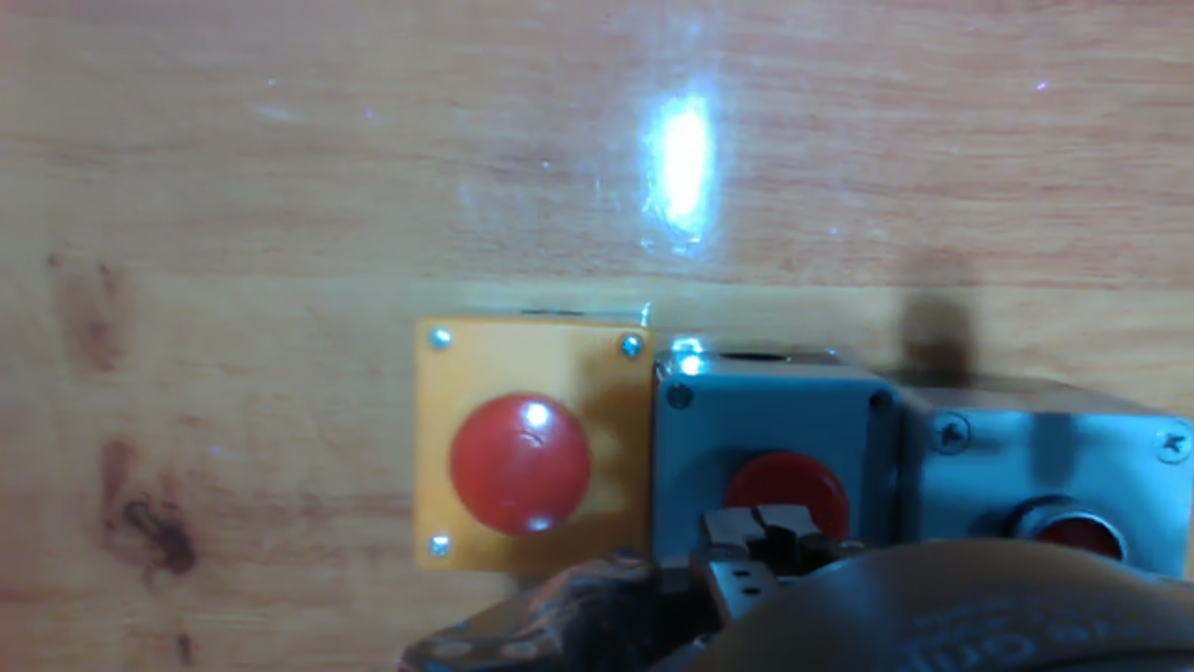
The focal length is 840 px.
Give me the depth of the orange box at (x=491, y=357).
Roughly 10.0 inches
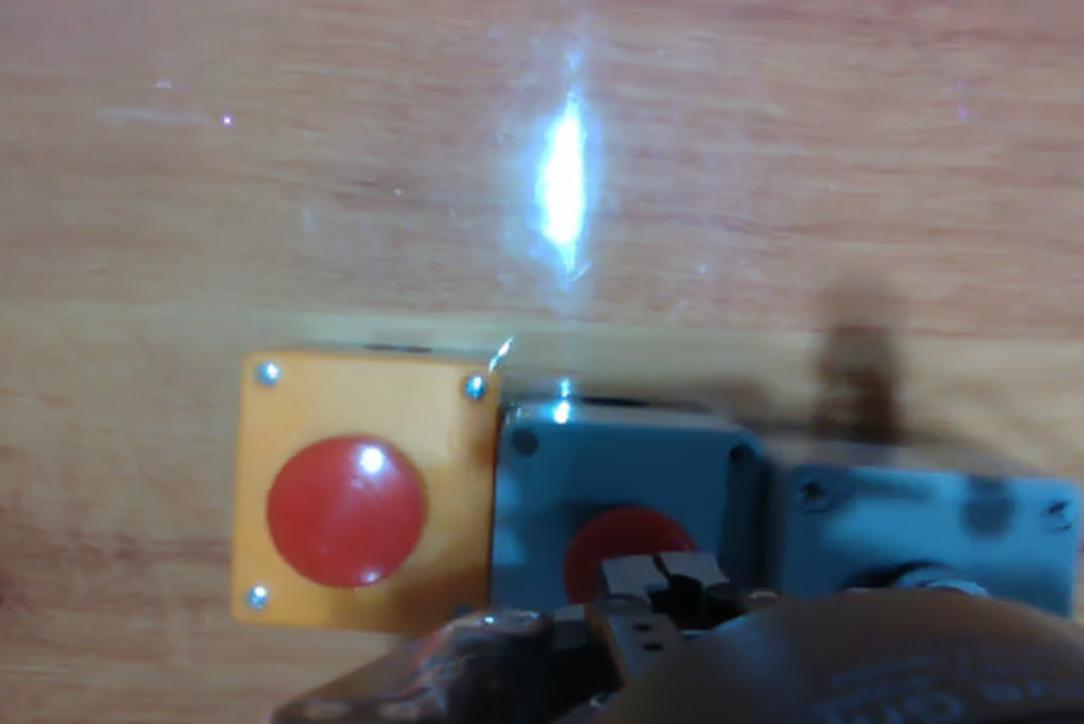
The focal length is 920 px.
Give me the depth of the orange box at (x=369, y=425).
Roughly 10.1 inches
